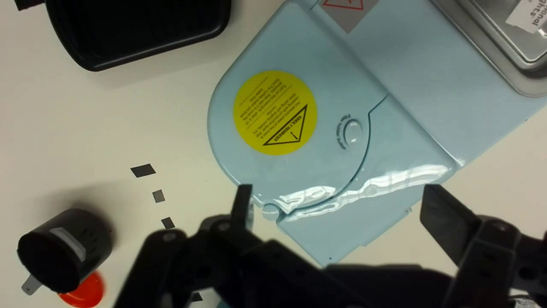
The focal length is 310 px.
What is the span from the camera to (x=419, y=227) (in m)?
0.465

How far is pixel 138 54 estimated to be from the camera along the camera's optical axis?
42.8cm

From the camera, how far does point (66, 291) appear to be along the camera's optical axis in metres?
0.488

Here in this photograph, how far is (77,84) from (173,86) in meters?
0.155

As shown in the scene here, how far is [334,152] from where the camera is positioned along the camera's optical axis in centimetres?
23.8

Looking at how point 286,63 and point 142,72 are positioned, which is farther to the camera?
point 142,72

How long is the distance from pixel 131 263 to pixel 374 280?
58.2 centimetres

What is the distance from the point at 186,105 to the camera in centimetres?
46.6

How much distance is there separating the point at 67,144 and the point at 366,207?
49.5cm

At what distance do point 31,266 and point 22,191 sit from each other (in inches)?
5.86

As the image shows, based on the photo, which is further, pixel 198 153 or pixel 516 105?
pixel 198 153

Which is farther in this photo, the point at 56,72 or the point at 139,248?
the point at 139,248

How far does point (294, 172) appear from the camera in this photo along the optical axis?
249mm

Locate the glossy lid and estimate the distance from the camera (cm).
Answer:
(333, 94), 22.7 cm

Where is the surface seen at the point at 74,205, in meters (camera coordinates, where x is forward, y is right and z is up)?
(0.549, -0.350, -0.089)

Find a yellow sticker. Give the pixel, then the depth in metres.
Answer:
(274, 113), 0.238 metres

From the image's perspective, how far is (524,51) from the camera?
0.213 metres

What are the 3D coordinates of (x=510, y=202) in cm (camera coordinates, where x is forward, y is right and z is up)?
(43.5, 32.6, -6.5)

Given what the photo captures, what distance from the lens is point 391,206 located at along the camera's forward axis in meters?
0.245
